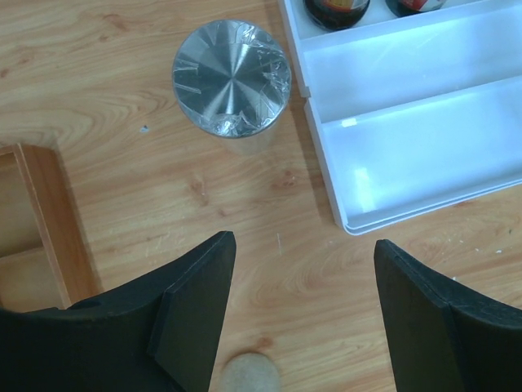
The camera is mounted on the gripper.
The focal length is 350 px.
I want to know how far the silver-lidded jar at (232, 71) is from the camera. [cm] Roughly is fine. 20
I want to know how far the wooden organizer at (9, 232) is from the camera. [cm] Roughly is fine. 33
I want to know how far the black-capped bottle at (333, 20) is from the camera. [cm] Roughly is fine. 32
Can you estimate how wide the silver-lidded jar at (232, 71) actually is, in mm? 68
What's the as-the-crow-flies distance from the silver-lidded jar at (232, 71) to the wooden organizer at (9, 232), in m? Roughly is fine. 0.29
